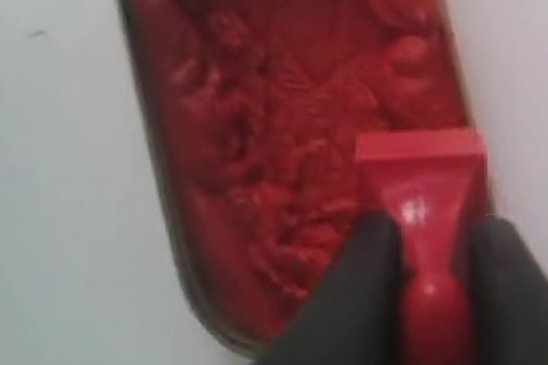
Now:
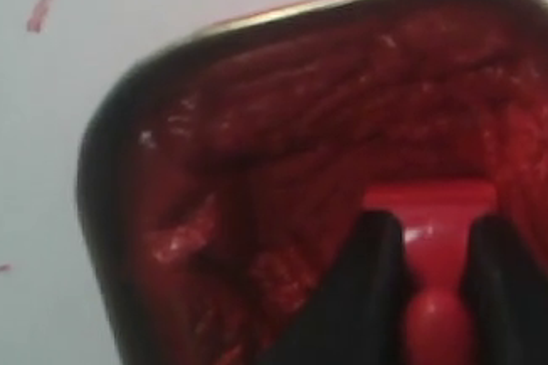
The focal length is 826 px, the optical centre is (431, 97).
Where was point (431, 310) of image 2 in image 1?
on the gripper
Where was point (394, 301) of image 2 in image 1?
on the gripper
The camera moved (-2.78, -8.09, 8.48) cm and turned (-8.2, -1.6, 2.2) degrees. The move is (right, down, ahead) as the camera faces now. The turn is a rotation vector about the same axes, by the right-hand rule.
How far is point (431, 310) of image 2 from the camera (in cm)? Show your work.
In image 1: it moves with the camera, so can't triangulate
Estimated depth ≈ 9.7 cm
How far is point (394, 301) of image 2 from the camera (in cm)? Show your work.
In image 1: it moves with the camera, so can't triangulate
Estimated depth ≈ 9.8 cm
